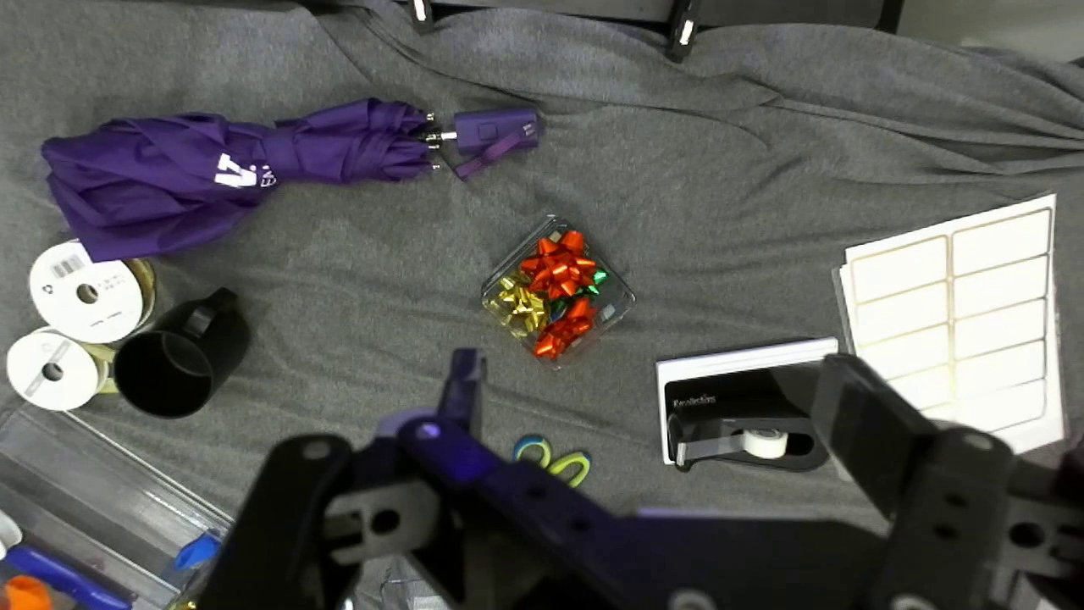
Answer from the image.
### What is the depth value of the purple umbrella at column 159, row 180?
about 49.9 cm

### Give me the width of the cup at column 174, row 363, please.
about 8.2 cm

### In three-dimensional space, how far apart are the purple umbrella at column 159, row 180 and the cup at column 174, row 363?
about 18.6 cm

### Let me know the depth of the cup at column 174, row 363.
about 59.3 cm

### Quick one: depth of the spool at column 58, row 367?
about 61.2 cm

